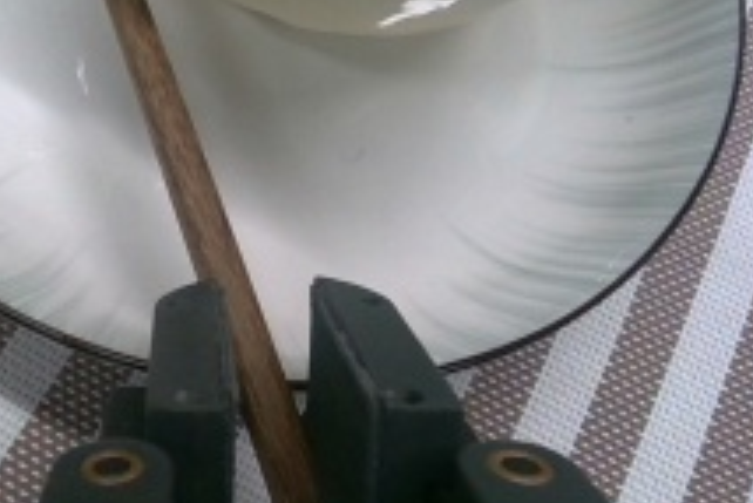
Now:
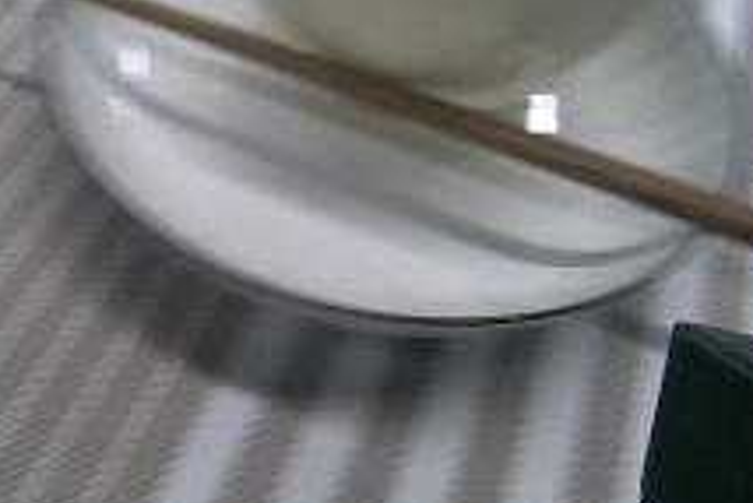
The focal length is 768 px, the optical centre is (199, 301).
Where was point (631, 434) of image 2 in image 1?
hidden
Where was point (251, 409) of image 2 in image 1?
[17, 425]
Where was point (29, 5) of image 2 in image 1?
out of view
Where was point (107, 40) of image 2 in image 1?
out of view
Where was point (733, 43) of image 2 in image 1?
out of view
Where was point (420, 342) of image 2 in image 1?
hidden
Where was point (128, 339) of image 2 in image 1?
out of view
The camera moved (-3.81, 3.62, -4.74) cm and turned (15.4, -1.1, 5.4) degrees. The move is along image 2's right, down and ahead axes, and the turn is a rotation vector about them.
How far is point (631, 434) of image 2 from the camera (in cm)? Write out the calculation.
In image 1: hidden, so can't triangulate
Estimated depth ≈ 17.4 cm
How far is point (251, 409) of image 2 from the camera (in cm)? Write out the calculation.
In image 1: (17, 425)
Lens distortion: small
Corrected for the turn = (17, 425) rotated by (-15.4, 1.1, -5.4) degrees = (41, 669)
Shift in y = 669 - 409 = 260 px
Pixels from centre = 669 - 301 = 368 px
Depth = (focal length × move down - pixels from centre × move ahead) / shift = (768 × 3.62 - 368 × (-4.74)) / 260 = (2780.16 - (-1744.32)) / 260 = 4524.48 / 260 = 17.4 cm
